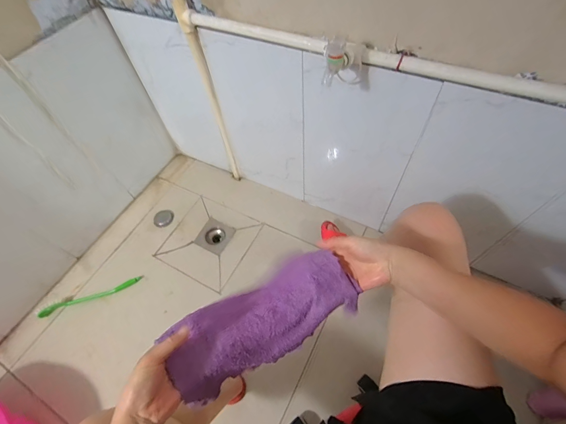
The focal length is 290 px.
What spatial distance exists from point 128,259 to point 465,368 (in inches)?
43.42

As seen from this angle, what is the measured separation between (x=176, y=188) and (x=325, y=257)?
980 mm

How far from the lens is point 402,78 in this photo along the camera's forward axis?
60.4 cm

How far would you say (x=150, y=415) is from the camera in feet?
1.14

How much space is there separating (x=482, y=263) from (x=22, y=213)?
1478 millimetres

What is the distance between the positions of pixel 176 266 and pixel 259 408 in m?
0.55

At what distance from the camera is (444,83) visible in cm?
57.3

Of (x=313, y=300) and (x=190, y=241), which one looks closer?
(x=313, y=300)

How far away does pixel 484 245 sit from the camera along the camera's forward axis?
0.92m

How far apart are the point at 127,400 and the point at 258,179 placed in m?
0.97

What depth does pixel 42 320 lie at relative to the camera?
994 millimetres

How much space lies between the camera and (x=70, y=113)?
90.7 centimetres

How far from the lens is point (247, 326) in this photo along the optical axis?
0.45 meters

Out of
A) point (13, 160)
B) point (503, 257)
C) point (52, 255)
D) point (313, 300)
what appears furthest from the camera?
point (52, 255)

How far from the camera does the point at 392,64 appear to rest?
57.7 cm

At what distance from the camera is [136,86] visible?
1.07 metres

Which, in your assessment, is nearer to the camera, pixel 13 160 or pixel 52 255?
pixel 13 160

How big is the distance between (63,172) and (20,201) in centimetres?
14.0

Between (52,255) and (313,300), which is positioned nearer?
(313,300)

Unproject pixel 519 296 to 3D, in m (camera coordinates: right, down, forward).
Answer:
(0.297, 0.106, 0.365)

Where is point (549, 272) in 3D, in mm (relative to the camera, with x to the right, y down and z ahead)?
(773, 175, 845)

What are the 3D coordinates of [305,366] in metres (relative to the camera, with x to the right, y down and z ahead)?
(0.070, 0.481, 0.904)

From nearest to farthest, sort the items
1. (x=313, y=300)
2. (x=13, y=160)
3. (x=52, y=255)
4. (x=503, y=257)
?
(x=313, y=300), (x=13, y=160), (x=503, y=257), (x=52, y=255)
